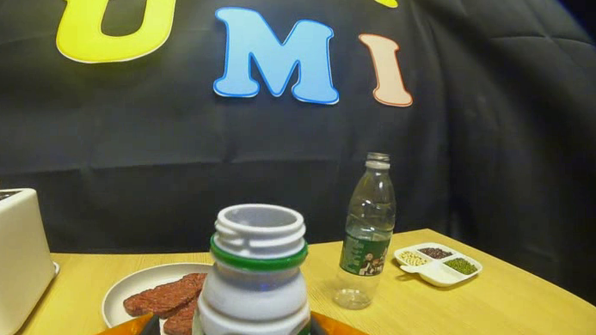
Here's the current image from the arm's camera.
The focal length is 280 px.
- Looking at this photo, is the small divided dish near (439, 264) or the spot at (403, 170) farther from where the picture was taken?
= spot at (403, 170)
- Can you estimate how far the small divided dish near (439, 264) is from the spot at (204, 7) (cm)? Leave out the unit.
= 82
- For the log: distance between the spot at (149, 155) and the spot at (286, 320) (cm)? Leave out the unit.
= 52
